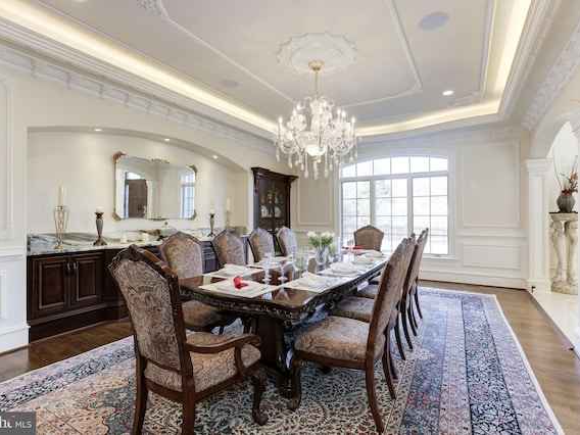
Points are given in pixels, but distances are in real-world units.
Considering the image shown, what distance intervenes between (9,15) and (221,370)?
11.0ft

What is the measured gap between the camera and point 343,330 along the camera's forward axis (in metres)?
2.06

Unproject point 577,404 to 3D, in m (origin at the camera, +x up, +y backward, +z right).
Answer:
(-1.21, -2.03, 1.86)

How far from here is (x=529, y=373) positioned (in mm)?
2405

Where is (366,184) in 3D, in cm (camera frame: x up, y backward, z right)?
(71, -673, 163)

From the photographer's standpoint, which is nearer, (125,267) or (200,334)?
(125,267)

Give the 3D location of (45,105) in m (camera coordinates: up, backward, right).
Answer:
(1.12, -3.18, -2.46)

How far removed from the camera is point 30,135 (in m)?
3.41

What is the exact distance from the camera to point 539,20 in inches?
94.9

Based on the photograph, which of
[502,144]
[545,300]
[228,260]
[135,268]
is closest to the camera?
[135,268]

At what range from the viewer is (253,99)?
4.54 metres

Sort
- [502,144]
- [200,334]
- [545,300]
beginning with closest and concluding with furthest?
[200,334]
[545,300]
[502,144]

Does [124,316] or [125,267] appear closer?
[125,267]

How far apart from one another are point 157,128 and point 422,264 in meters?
5.16

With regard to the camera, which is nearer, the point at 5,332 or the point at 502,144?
the point at 5,332

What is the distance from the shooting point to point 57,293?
10.8 feet

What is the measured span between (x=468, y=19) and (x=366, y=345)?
282 cm

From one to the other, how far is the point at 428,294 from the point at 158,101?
15.3 feet

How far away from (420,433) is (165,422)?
4.81 feet

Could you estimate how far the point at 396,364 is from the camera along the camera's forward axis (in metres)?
2.59

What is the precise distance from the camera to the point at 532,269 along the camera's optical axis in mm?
4971

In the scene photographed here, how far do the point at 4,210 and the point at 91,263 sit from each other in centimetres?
95

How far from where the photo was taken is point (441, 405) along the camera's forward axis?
6.56 ft
